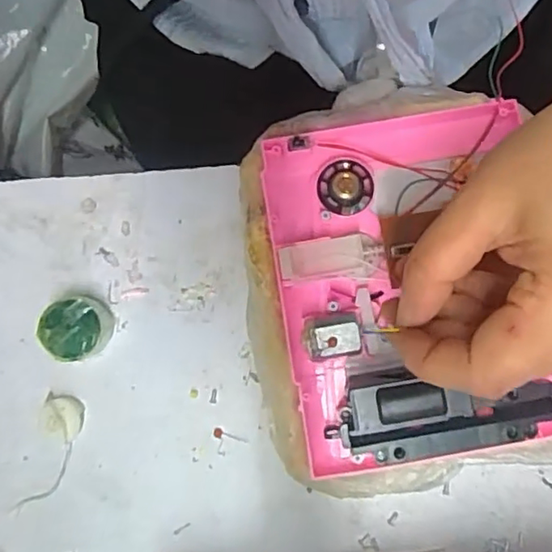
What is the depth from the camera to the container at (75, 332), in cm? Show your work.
Edges: (36, 327), (114, 327)
Real span across the line of sight: about 4.1 cm
Apparent span = 114 - 36 = 78 px
Focal length: about 580 px
Depth = focal length * real span / apparent span = 580 * 4.1 / 78 = 30.5 cm
